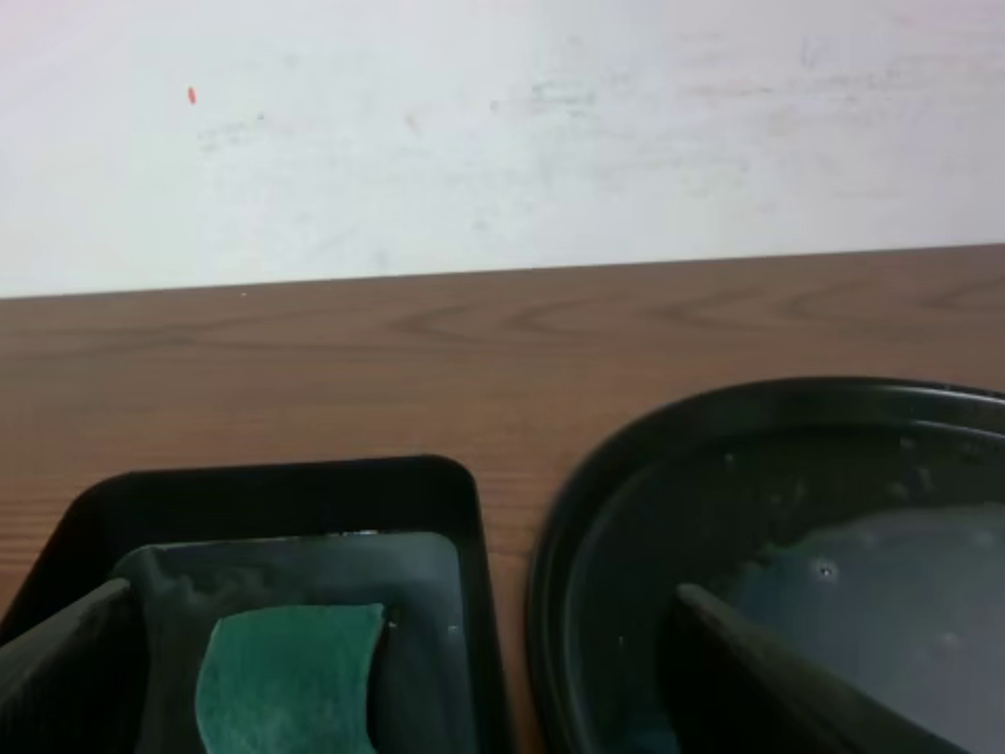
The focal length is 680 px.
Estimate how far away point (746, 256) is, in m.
0.599
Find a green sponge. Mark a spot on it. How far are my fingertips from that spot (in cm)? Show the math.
Where the fingertips would meet: pixel (395, 619), depth: about 9.5 cm
Green sponge: pixel (283, 677), depth: about 24.0 cm
Ahead = object depth - fingertip depth = 24.0 - 9.5 = 14.5 cm
Right of the fingertips: about -4.1 cm
Down from the fingertips: about 7.2 cm
Straight-line distance = sqrt(ahead^2 + right^2 + down^2) = sqrt(14.5^2 + (-4.1)^2 + 7.2^2) = 16.7 cm
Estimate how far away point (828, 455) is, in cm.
36.0
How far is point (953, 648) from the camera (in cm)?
25.7
